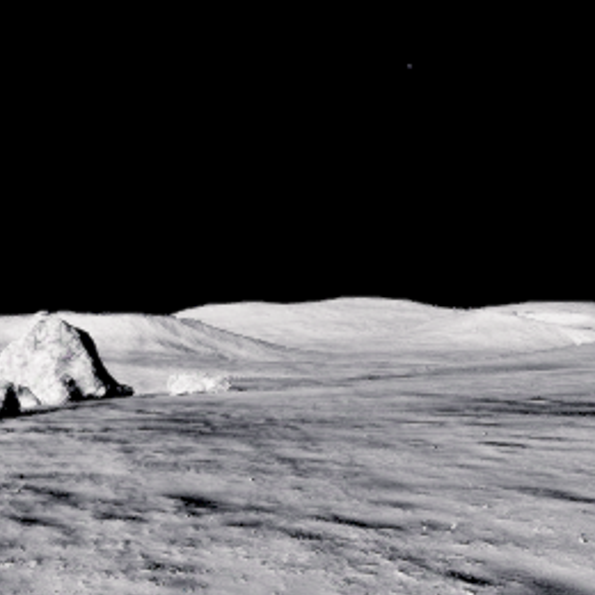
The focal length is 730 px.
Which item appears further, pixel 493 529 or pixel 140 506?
pixel 140 506

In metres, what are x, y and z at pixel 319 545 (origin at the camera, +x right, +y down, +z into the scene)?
(0.09, 2.25, 7.26)

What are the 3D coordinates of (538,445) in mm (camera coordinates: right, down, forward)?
(3677, 2306, 13277)

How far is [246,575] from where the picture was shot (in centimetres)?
638

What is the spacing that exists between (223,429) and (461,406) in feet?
22.6

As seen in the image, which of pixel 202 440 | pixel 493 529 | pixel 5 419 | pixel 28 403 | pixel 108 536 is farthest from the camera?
pixel 28 403

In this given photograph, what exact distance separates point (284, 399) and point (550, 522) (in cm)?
1788

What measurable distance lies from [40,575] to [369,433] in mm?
9330

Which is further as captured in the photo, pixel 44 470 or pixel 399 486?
pixel 44 470

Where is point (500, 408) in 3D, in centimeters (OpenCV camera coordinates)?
(457, 258, 1951)

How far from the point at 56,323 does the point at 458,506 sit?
37.8 metres

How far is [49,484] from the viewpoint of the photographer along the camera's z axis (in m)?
10.4

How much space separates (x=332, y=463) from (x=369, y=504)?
2836 mm

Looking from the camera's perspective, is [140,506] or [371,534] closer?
[371,534]

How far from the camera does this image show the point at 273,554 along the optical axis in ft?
22.8

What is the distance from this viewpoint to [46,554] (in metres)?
6.80

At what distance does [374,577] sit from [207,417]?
13.7m

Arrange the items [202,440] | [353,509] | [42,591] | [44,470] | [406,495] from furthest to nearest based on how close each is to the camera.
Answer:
[202,440] > [44,470] > [406,495] > [353,509] > [42,591]

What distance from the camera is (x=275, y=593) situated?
600 cm

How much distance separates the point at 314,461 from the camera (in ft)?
39.3

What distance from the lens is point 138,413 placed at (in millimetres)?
23052

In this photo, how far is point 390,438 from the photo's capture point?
1417 cm

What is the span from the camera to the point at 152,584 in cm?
612
